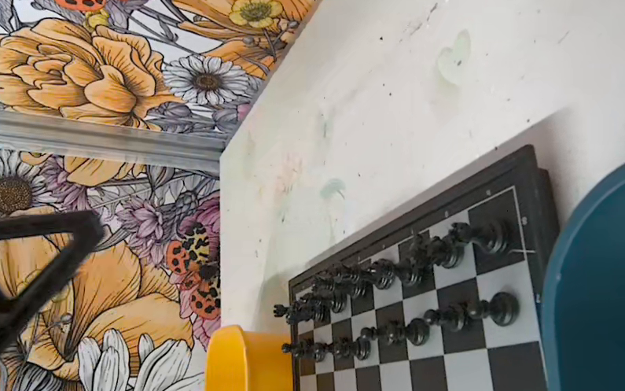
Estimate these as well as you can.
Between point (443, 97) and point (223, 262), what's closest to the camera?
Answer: Point (443, 97).
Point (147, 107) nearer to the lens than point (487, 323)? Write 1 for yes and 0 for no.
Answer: 0
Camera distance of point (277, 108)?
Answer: 66.4 cm.
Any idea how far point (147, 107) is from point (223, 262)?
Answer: 25.4 cm.
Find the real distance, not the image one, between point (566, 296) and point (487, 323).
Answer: 9.8 cm.
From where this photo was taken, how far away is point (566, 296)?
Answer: 17.9 cm.
